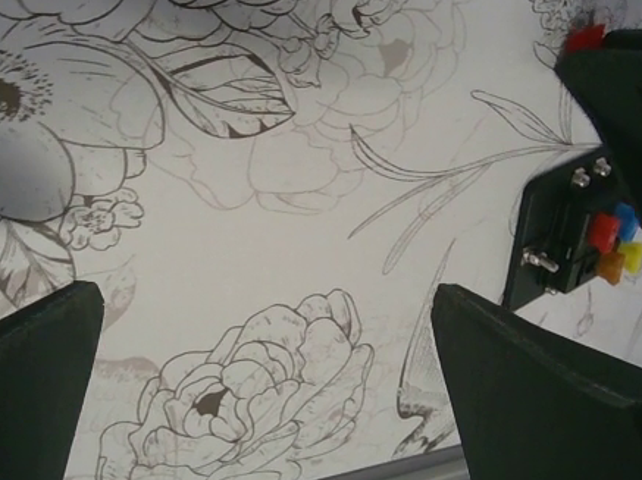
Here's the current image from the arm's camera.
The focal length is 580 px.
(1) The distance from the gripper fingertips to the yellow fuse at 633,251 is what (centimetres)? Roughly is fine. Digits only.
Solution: 25
